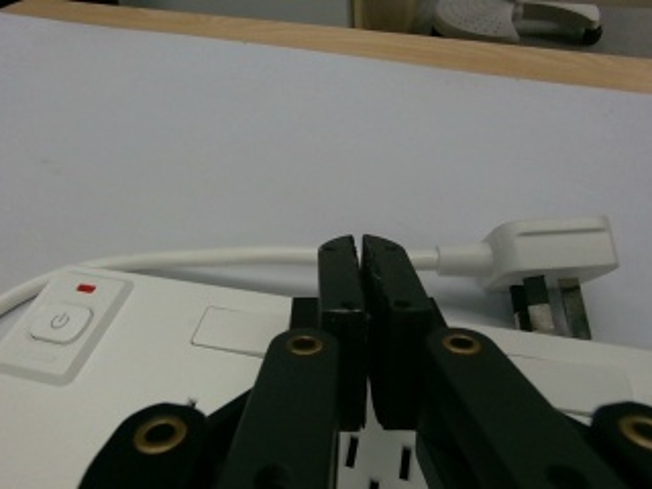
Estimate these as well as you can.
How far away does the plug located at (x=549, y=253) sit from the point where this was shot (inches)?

5.3 inches

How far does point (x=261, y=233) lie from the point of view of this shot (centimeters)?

19.5 centimeters

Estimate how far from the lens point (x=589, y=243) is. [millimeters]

134 millimeters

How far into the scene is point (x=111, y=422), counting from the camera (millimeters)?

114 millimeters

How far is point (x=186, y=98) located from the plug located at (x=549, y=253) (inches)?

9.4 inches

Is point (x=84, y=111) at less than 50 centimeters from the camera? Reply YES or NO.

YES

